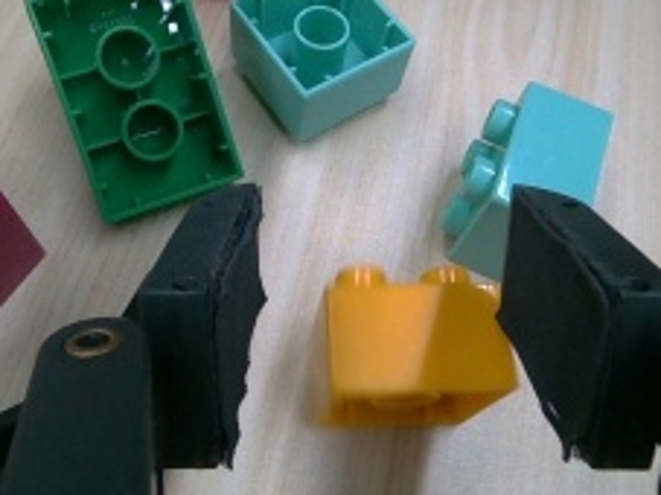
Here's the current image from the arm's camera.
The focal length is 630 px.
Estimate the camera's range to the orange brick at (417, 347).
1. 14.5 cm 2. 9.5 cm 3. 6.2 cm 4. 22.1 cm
2. 9.5 cm
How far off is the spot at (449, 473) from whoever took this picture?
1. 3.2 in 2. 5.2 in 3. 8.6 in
2. 5.2 in
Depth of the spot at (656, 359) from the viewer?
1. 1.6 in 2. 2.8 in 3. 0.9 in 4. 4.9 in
2. 2.8 in
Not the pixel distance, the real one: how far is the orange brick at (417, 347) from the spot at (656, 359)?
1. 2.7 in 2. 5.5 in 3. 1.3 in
3. 1.3 in
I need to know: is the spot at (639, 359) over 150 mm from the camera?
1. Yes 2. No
2. No
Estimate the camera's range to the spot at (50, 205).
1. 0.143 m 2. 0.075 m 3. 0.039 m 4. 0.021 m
1. 0.143 m
